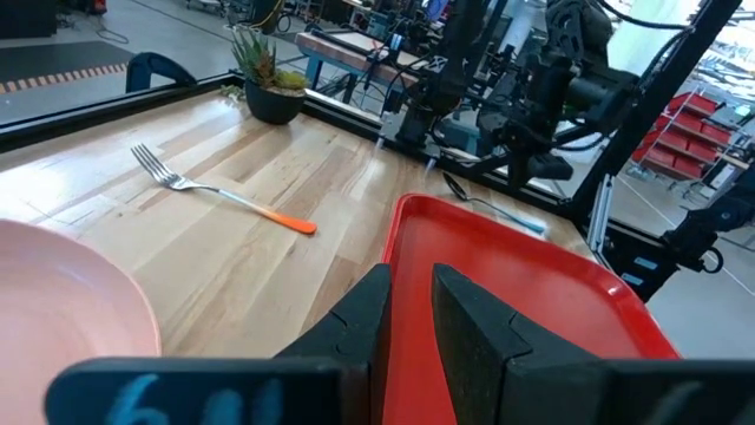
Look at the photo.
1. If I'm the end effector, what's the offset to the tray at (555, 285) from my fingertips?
right: 215 mm; down: 197 mm; forward: 338 mm
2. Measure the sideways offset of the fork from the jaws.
left: 239 mm
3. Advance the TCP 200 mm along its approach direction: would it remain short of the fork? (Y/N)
Y
